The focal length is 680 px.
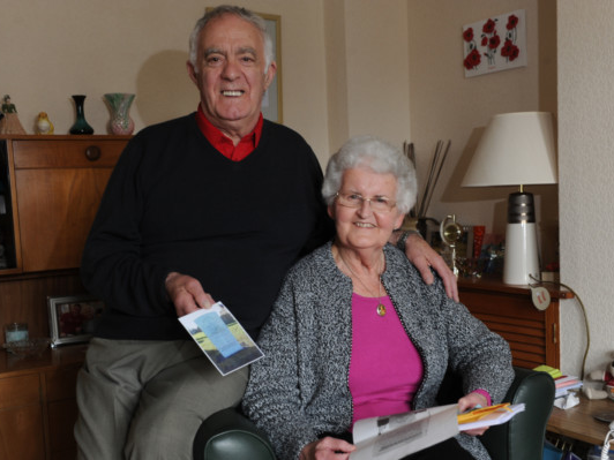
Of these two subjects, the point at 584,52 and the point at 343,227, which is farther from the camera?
the point at 584,52

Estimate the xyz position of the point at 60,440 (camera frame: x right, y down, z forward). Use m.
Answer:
(-0.93, 0.80, 2.57)

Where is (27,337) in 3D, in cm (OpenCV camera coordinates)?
(-114, 44, 277)

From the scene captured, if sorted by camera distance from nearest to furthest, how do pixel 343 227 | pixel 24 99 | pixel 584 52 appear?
pixel 343 227, pixel 584 52, pixel 24 99

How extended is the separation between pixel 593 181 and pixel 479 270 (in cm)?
77

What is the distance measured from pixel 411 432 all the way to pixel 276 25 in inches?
98.4

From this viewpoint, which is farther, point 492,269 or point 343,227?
point 492,269

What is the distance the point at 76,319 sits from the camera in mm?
2855

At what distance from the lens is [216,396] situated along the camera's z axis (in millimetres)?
1675

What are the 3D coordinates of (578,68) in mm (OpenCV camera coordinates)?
(960, -570, 2385)

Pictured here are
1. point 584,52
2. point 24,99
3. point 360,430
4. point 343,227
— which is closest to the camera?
point 360,430

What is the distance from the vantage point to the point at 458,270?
2999 mm

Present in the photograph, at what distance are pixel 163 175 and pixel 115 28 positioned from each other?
1.42 m

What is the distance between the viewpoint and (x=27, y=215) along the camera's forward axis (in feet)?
8.47

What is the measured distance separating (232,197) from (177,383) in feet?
1.74

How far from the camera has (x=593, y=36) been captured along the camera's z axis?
92.0 inches

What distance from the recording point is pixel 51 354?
271 cm

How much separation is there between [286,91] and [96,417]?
212 centimetres

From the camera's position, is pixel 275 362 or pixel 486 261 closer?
pixel 275 362

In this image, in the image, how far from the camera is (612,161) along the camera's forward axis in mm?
2297

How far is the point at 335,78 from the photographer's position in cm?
352

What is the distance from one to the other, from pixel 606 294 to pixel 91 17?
2359mm

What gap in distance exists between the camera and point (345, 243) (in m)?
1.80
